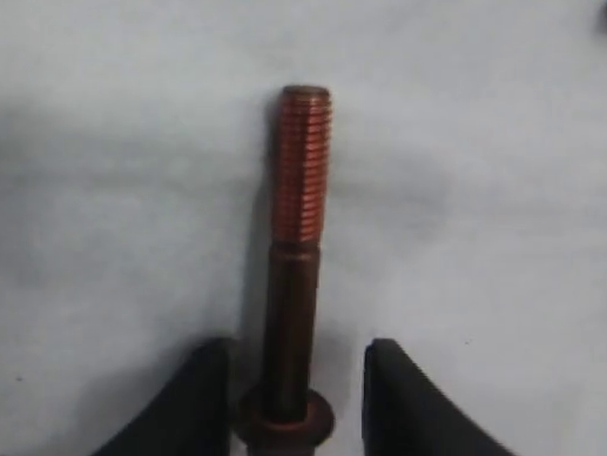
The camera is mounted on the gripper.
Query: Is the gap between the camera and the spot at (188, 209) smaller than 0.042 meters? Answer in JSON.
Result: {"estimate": false}
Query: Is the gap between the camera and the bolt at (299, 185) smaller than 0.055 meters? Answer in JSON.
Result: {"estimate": false}
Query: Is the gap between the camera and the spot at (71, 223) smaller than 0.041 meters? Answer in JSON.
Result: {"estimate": false}
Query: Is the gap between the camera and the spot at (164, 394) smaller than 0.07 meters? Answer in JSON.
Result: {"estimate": false}
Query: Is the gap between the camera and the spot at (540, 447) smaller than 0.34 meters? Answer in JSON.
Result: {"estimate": true}
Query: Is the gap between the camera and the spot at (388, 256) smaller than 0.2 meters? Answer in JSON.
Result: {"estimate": true}
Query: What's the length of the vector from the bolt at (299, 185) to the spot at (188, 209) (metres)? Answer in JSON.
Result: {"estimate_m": 0.019}
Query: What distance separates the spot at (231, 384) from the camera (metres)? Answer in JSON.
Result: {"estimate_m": 0.108}
